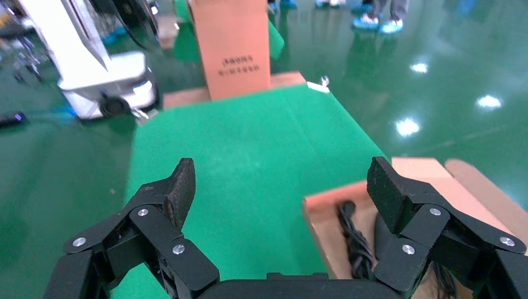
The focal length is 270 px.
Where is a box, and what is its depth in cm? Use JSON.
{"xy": [324, 221], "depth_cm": 50.7}
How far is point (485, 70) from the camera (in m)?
2.220
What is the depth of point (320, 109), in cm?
79.2
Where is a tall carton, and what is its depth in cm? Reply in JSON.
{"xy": [231, 47], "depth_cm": 156.6}
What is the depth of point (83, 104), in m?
1.974
